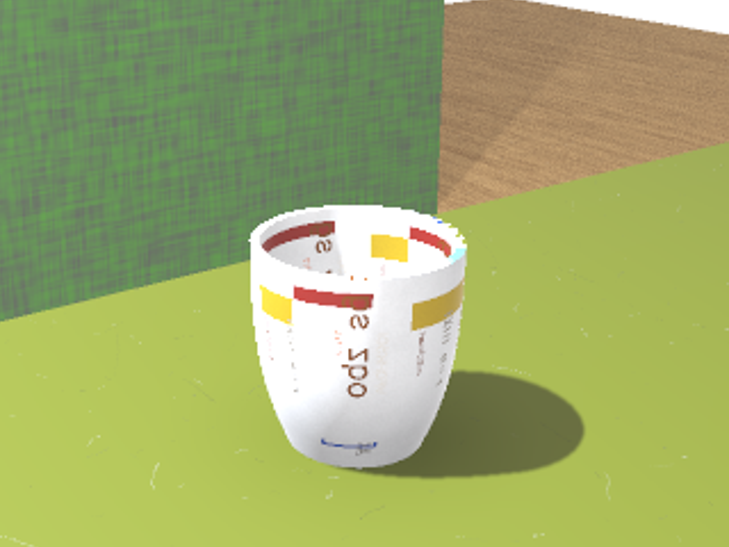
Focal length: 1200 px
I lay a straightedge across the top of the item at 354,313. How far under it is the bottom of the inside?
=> 6.6cm
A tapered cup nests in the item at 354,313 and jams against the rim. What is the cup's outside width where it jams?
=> 6.3cm
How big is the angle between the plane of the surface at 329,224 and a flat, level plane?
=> 90°
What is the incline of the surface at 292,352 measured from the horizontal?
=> 85°
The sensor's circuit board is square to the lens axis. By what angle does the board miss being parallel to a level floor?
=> 68°
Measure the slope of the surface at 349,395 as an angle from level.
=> 80°
